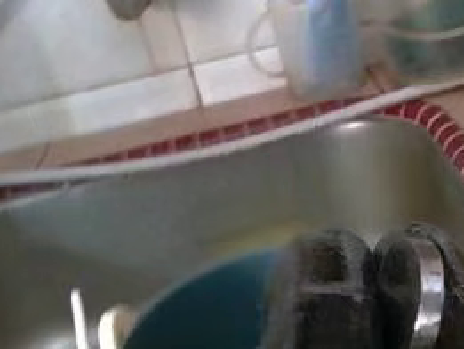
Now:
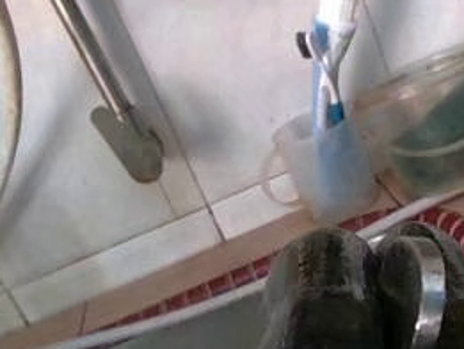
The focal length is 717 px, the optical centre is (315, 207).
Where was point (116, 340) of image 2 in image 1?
[72, 180]
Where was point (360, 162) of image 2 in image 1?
[351, 42]
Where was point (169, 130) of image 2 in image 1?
out of view
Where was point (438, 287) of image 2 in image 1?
on the gripper
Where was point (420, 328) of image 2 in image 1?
on the gripper
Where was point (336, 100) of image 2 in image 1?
out of view
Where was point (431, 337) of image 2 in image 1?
on the gripper
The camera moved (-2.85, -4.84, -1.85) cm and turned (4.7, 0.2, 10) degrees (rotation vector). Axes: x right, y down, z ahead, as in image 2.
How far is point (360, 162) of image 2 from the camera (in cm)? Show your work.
Match in image 1: (351, 42)
Lens distortion: small
Without the rotation = (351, 42) rotated by (-4.7, -0.2, -10) degrees = (324, 99)
Parallax in y = 99 - 162 = -63 px
Pixels from centre = 99 - 207 = -108 px
Depth = (focal length * move down - pixels from centre * move ahead) / parallax = (717 * (-4.84) - (-108) * (-1.85)) / (-63) = (-3470.28 - 199.8) / (-63) = -3670.08 / (-63) = 58.3 cm
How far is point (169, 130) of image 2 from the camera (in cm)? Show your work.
Match in image 1: out of view, so can't triangulate
Depth by eye ≈ 59.9 cm
